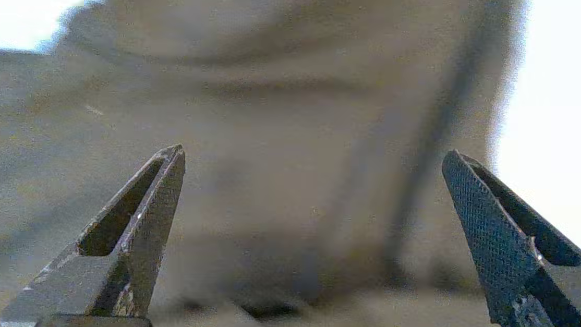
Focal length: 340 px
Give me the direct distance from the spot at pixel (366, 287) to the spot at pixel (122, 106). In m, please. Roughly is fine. My estimate is 0.17 m.
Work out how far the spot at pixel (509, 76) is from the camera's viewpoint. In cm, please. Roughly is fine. I'd estimate 18 cm.
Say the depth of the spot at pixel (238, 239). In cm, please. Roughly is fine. I'd estimate 19 cm.
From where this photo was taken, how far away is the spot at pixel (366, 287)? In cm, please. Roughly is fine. It's about 19 cm away.
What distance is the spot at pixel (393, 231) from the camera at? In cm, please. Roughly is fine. 19 cm, roughly.
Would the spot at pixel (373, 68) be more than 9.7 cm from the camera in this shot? Yes.
